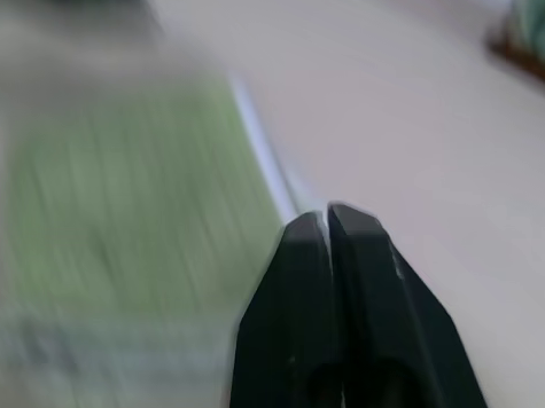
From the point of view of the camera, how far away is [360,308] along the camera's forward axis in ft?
0.21

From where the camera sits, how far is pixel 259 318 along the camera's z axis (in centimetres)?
6.5

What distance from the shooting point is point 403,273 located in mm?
69

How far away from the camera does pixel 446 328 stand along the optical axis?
63 millimetres

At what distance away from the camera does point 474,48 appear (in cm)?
47.9

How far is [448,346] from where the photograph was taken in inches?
2.42

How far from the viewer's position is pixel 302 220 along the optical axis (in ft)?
0.28

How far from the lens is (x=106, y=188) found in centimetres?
23.6
